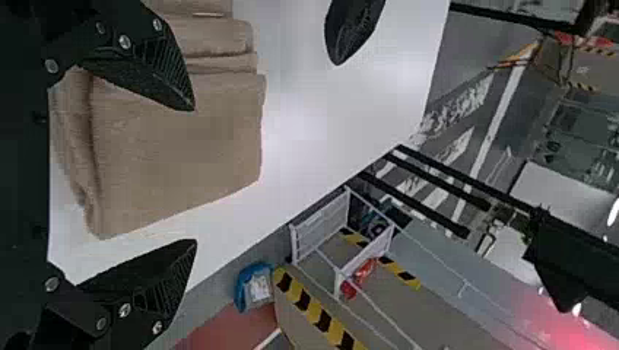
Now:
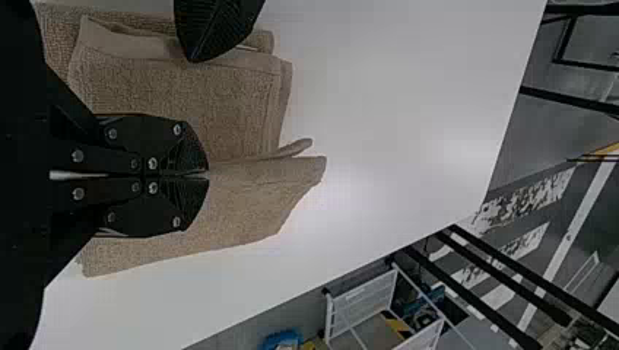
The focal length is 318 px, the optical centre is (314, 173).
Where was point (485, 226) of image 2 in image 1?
[422, 139]
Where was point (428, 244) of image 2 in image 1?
[374, 163]
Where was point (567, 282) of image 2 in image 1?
[487, 176]
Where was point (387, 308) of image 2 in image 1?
[344, 226]
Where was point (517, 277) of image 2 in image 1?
[449, 179]
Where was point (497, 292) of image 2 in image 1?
[434, 194]
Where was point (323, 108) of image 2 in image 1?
[280, 58]
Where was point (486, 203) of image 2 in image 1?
[423, 119]
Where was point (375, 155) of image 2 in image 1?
[330, 94]
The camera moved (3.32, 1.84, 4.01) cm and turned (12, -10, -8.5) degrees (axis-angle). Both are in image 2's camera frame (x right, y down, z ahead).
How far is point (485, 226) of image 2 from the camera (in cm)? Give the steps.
In image 1: (422, 139)
Lens distortion: small
Corrected for the turn = (422, 139) rotated by (-12, 10, 8.5) degrees = (488, 228)
Parallax in x = 488 - 485 = 3 px, too small to triangulate
Estimated depth ≈ 279.7 cm
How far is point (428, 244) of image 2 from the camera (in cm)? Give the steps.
In image 1: (374, 163)
Lens distortion: small
Corrected for the turn = (374, 163) rotated by (-12, 10, 8.5) degrees = (432, 245)
Parallax in x = 432 - 428 = 4 px, too small to triangulate
Estimated depth ≈ 231.4 cm
